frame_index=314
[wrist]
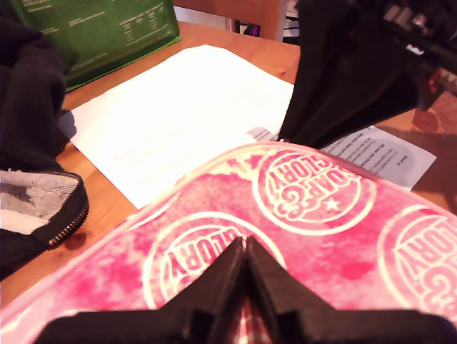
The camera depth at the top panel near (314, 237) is 0.129 metres.
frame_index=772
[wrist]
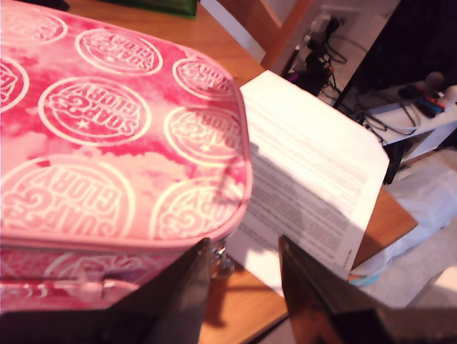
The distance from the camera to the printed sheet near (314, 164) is 0.362 metres.
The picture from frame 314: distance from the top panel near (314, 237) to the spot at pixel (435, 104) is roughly 0.274 metres
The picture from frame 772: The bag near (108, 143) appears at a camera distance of 0.157 metres.
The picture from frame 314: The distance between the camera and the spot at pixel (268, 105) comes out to 0.332 metres.
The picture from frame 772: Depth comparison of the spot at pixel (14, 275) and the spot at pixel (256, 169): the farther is the spot at pixel (256, 169).
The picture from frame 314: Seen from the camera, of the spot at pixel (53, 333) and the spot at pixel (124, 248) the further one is the spot at pixel (124, 248).
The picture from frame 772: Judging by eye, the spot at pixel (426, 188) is 1.295 metres from the camera.
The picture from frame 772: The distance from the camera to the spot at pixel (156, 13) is 0.489 metres.
